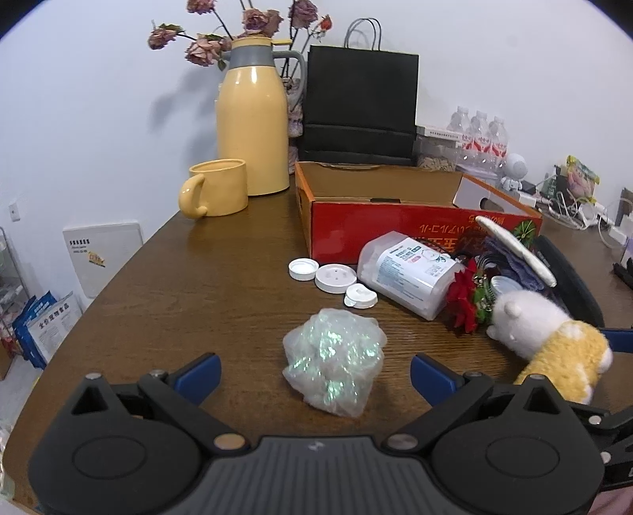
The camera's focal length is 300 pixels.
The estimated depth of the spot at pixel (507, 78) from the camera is 55.8 cm.
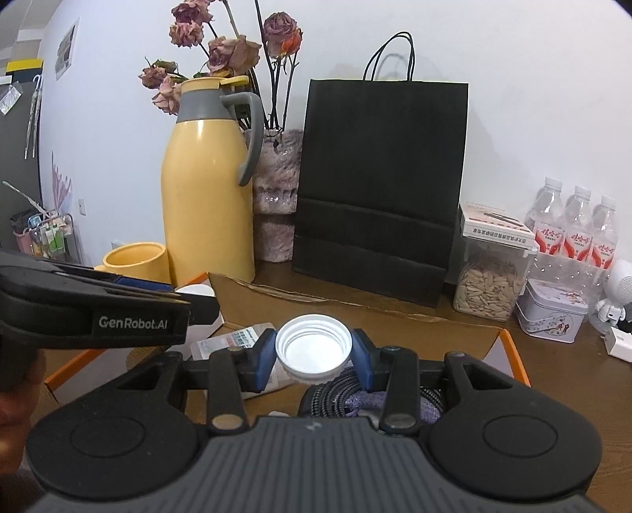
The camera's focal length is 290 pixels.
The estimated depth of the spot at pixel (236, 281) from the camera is 31.5 cm.
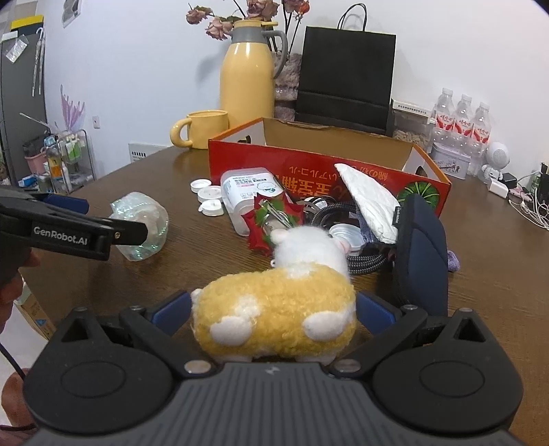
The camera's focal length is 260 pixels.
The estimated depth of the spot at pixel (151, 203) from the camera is 22.5 cm.
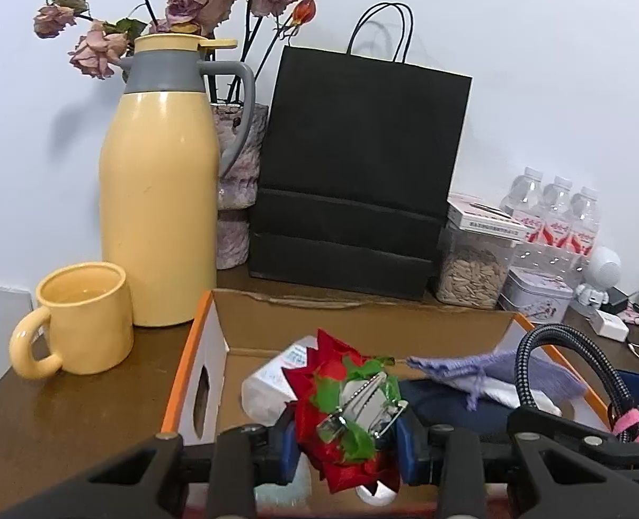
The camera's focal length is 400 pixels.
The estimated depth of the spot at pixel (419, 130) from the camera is 48.2 cm.
